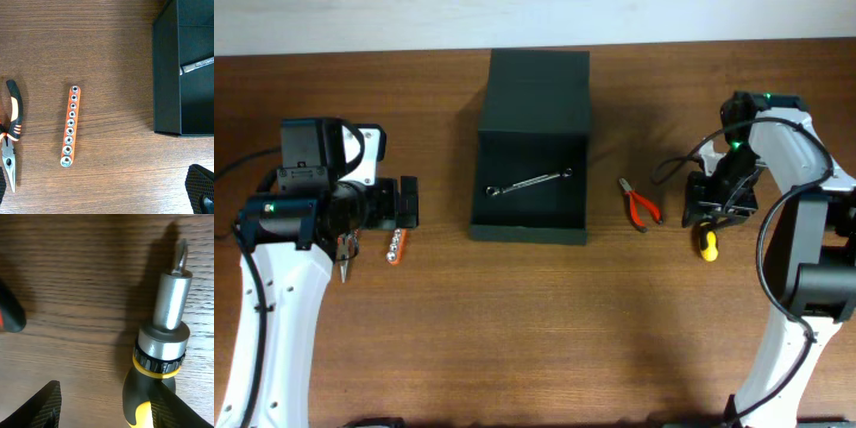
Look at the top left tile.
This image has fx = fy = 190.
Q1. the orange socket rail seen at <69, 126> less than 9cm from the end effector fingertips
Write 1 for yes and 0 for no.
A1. 0

